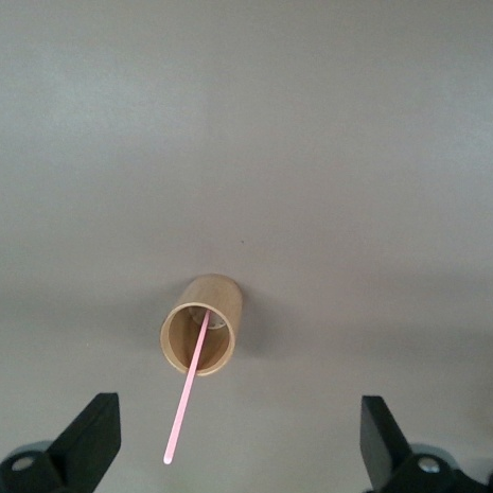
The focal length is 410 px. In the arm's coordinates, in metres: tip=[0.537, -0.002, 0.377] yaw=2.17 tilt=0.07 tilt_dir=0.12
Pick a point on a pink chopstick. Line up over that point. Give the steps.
Pink chopstick: pixel (169, 455)
Spot straight below the gripper: (269, 250)
Error right in the picture ~ -0.088 m
Error up in the picture ~ -0.152 m
Picture right, in the arm's axes = (cos(yaw), sin(yaw)) = (cos(2.17), sin(2.17)) = (-0.564, 0.826)
Picture up, in the arm's axes = (-sin(yaw), cos(yaw)) = (-0.826, -0.564)
Move = error right * picture right + error up * picture up = -0.088 * (-0.564, 0.826) + (-0.152) * (-0.826, -0.564) = (0.175, 0.013) m
Target = tip + move = (0.537, -0.002) + (0.175, 0.013) = (0.712, 0.011) m
Distance to move = sqrt(0.175**2 + 0.013**2) = 0.175 m
Lined up already (within 0.02 m)? 0.175 >= 0.02, so no
